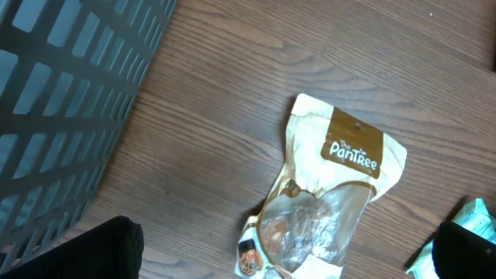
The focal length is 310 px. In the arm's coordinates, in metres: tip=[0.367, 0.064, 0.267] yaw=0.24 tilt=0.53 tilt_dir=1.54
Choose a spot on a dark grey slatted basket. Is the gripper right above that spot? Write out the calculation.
Dark grey slatted basket: at (77, 15)
Where the gripper would land: (250, 166)
Gap right in the picture ≈ -0.102 m
Gap up in the picture ≈ 0.097 m
Picture right, in the arm's axes = (cos(yaw), sin(yaw)) = (cos(0.24), sin(0.24)) = (0.971, 0.238)
Picture up, in the arm's axes = (-sin(yaw), cos(yaw)) = (-0.238, 0.971)
Move = gap right · picture right + gap up · picture up = -0.102 · (0.971, 0.238) + 0.097 · (-0.238, 0.971) = (-0.122, 0.070) m
Target = tip + move = (0.367, 0.064) + (-0.122, 0.070) = (0.245, 0.134) m
Length of the move = √((-0.122)² + 0.070²) = 0.141 m
Lined up (within 0.02 m)? 0.141 ≥ 0.02, so no
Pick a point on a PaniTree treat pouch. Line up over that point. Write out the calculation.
PaniTree treat pouch: at (345, 159)
Where the gripper would land: (250, 166)
Gap right in the picture ≈ 0.101 m
Gap up in the picture ≈ 0.011 m
Picture right, in the arm's axes = (cos(yaw), sin(yaw)) = (cos(0.24), sin(0.24)) = (0.971, 0.238)
Picture up, in the arm's axes = (-sin(yaw), cos(yaw)) = (-0.238, 0.971)
Move = gap right · picture right + gap up · picture up = 0.101 · (0.971, 0.238) + 0.011 · (-0.238, 0.971) = (0.095, 0.035) m
Target = tip + move = (0.367, 0.064) + (0.095, 0.035) = (0.462, 0.099) m
Length of the move = √(0.095² + 0.035²) = 0.101 m
Already lined up (within 0.02 m)? 0.101 ≥ 0.02, so no
